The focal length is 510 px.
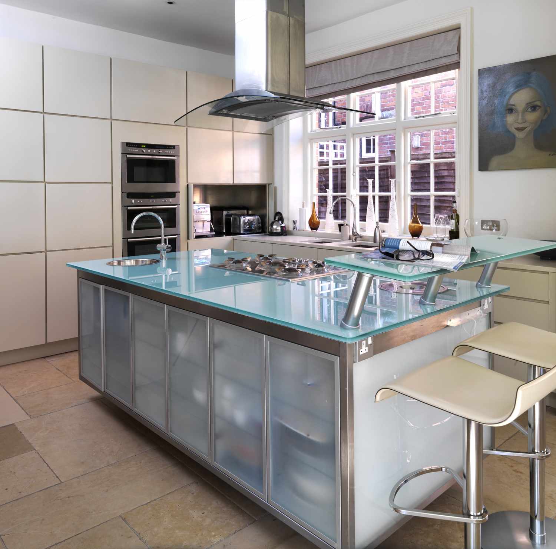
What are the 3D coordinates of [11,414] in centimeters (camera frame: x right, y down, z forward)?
(-168, 88, 319)

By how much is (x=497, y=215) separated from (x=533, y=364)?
224 cm

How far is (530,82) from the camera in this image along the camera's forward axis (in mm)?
3424

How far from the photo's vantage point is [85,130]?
4.29 meters

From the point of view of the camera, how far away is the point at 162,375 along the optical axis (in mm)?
2584

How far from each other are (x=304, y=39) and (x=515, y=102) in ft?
5.01

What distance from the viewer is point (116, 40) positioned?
16.0 feet

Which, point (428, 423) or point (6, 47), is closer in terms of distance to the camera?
point (428, 423)

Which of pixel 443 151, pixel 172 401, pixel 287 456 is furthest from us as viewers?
pixel 443 151

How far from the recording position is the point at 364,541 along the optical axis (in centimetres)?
175

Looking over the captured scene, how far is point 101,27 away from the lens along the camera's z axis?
4762mm

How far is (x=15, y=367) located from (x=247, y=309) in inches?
118

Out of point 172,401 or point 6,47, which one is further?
point 6,47

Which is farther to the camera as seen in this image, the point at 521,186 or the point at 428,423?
the point at 521,186

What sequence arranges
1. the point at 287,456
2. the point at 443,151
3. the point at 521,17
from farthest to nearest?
1. the point at 443,151
2. the point at 521,17
3. the point at 287,456

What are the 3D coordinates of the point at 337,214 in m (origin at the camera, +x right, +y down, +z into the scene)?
(0.63, -0.64, 5.41)

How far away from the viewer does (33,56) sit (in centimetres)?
397

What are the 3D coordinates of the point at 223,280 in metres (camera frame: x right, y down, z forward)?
(-0.28, 0.03, 2.62)

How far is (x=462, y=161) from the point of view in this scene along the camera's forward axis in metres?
3.88

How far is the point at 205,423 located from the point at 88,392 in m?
1.61

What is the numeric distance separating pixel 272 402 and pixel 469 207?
2634 millimetres

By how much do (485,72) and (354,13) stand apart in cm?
139

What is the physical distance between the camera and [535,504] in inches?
73.7
